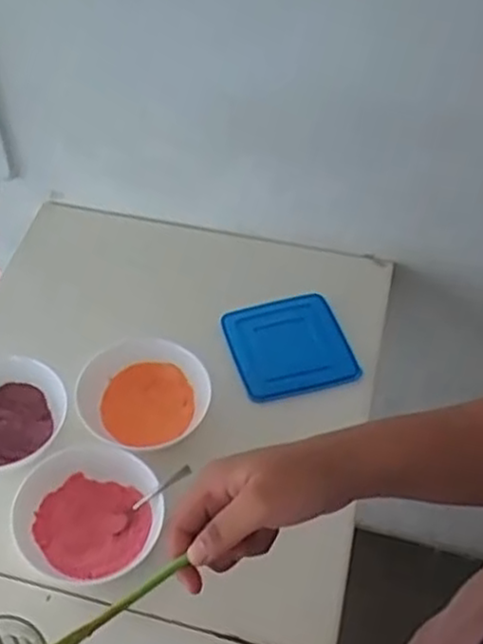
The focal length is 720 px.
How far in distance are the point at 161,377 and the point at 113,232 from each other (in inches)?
11.70

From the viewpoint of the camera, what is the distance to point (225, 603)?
2.181 ft

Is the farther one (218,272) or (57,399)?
(218,272)

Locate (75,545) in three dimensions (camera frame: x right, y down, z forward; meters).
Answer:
(-0.163, 0.220, 0.681)

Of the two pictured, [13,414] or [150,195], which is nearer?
[13,414]

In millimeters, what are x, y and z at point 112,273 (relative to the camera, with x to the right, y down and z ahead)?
(-188, -70, 1039)

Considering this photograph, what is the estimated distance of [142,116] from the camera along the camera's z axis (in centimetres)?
88.7

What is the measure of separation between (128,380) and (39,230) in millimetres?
327

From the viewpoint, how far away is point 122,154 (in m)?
0.962

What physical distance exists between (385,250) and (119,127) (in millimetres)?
383

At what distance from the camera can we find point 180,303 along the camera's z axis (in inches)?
41.55

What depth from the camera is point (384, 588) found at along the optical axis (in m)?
0.763

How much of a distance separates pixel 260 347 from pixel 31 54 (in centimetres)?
44.4

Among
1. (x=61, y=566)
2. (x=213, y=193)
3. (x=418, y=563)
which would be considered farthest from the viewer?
(x=213, y=193)

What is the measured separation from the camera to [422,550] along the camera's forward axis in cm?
76.8

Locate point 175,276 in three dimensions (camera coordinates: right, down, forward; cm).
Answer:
(-9.8, -6.5, 104.6)

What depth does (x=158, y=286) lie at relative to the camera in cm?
105.0

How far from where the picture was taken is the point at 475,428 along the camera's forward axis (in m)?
0.441

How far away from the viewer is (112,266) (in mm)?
1037

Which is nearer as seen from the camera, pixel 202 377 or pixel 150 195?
pixel 202 377

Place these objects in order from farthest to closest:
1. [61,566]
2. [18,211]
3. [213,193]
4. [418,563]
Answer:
[18,211] → [213,193] → [418,563] → [61,566]

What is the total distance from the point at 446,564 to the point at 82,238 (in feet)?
2.084

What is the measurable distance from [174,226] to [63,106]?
221 mm
